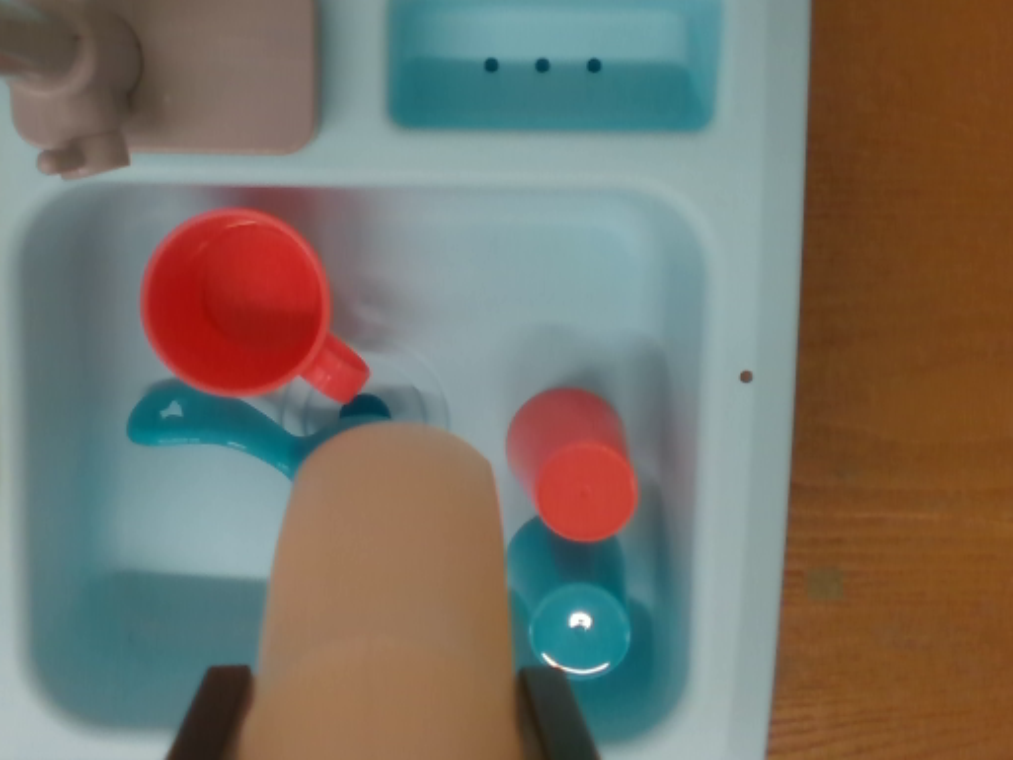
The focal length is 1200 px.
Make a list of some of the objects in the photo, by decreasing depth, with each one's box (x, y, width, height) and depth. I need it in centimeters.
red cup: [142, 209, 227, 194]; 40.8 cm
blue spoon: [126, 379, 263, 99]; 40.0 cm
blue cup: [507, 517, 125, 164]; 36.6 cm
red cup: [507, 389, 131, 154]; 36.1 cm

